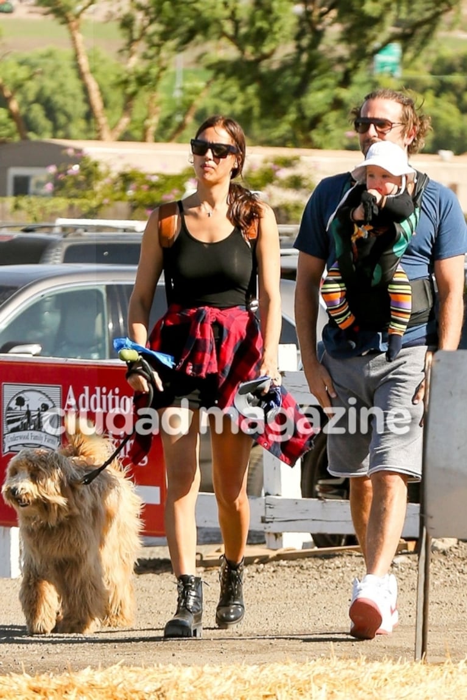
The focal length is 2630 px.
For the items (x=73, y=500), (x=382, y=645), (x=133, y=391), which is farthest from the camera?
(x=133, y=391)

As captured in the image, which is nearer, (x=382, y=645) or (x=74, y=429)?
(x=382, y=645)

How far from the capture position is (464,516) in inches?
347

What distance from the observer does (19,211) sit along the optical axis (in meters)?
61.5

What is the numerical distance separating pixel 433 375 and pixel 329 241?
6.38 feet

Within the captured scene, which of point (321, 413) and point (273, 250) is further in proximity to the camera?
point (321, 413)

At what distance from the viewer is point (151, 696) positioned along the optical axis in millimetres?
7508

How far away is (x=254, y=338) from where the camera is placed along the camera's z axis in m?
11.1

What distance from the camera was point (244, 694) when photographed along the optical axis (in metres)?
7.45

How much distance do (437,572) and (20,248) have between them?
1230cm

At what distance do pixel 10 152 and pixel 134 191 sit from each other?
956 inches

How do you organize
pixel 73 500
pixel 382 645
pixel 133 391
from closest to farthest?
pixel 382 645
pixel 73 500
pixel 133 391

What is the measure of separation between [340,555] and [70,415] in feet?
12.8

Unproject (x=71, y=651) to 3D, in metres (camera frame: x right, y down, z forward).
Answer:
(-0.63, 1.17, 10.17)

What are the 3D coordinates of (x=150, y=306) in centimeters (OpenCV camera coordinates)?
(-36, -19, 1129)

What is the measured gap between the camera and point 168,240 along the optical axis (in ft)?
35.8

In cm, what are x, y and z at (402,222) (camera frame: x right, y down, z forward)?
(64, -49, 1004)

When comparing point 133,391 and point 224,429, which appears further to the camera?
point 133,391

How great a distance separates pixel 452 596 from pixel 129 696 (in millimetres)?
6410

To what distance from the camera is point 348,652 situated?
9.52m

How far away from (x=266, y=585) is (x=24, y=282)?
3456 mm

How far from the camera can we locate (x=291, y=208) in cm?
5256

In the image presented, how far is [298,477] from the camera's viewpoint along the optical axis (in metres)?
16.5
